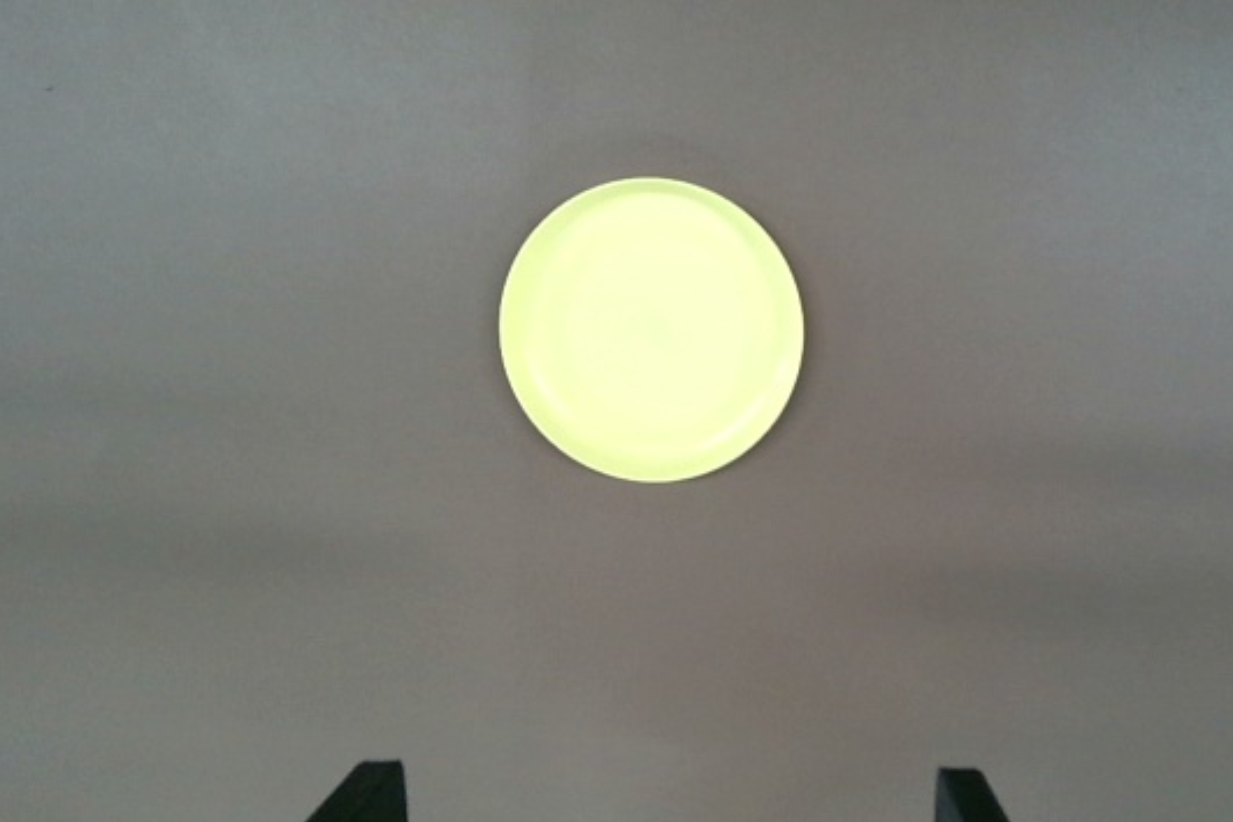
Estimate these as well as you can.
Tell me how wide the yellow plate is. Measure in cm. Return JSON.
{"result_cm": 18.5}
Estimate the camera's range to the yellow plate. Measure in cm. Return JSON.
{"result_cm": 55.9}
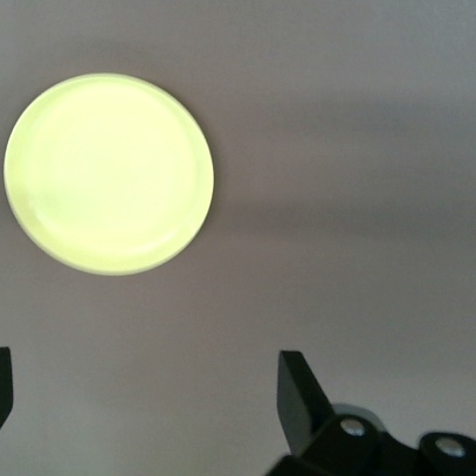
Estimate the camera's range to the yellow plate. Measure in cm. Return JSON.
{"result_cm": 40.8}
